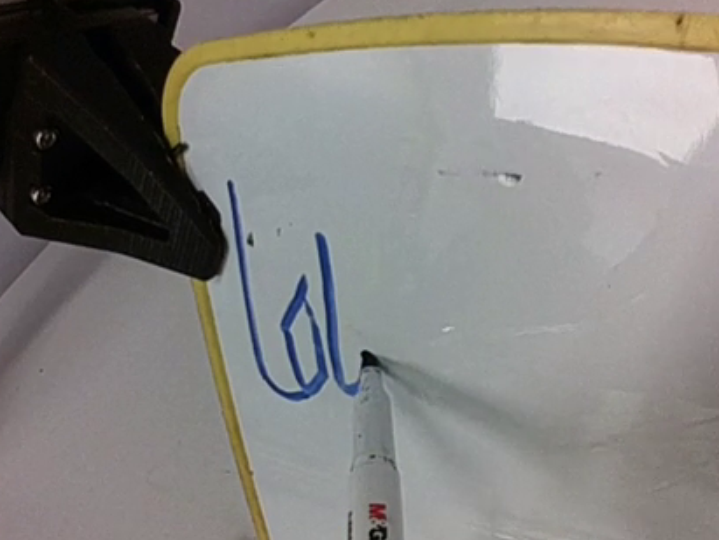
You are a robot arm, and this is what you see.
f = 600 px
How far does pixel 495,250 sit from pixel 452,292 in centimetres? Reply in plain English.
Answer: Taking depth into account, pixel 452,292 and pixel 495,250 are 1.4 centimeters apart.
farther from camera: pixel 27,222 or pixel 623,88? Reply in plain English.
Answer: In terms of distance to the camera, between pixel 27,222 and pixel 623,88 the larger belongs to pixel 27,222.
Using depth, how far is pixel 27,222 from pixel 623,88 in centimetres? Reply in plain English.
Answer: The Euclidean distance from pixel 27,222 to pixel 623,88 measures 17.2 centimeters.
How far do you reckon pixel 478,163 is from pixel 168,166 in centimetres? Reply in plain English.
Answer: The distance from pixel 478,163 to pixel 168,166 is 8.7 centimeters.
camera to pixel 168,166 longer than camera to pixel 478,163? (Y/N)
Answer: Y.
